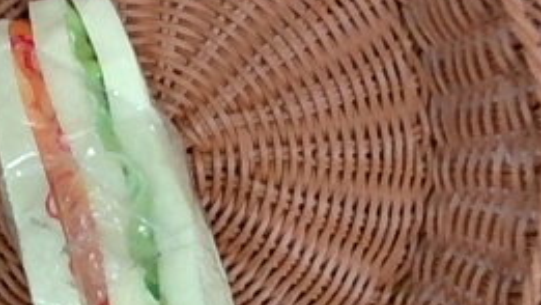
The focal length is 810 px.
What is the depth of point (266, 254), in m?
0.30
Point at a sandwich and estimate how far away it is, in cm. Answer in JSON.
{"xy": [115, 233], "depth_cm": 21.9}
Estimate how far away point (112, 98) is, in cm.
24.7
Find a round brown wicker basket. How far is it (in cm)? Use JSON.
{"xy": [394, 3], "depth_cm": 29.2}
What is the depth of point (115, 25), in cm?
26.4
